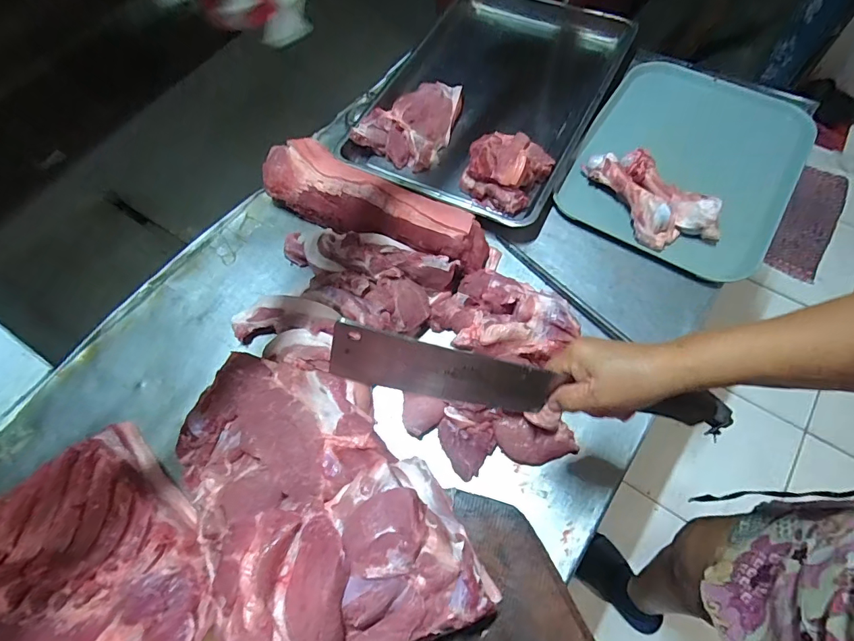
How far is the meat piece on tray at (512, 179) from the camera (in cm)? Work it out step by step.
Edges: (526, 135), (479, 202)
True span ≈ 14.3 cm
Span in the image = √((526 − 479)² + (202 − 135)²) = 82 px
Focal length ≈ 450 px
Depth = focal length × true span / span in the image = 450 × 14.3 / 82 = 78.5 cm
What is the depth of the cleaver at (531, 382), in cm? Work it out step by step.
Edges: (330, 346), (730, 425)
True span ≈ 39.5 cm
Span in the image = √((730 − 330)² + (425 − 346)²) = 408 px
Depth = focal length × true span / span in the image = 450 × 39.5 / 408 = 43.6 cm
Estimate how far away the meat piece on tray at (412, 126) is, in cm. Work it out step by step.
Edges: (351, 128), (452, 128)
True span ≈ 19.4 cm
Span in the image = 452 − 351 = 101 px
Depth = focal length × true span / span in the image = 450 × 19.4 / 101 = 86.4 cm
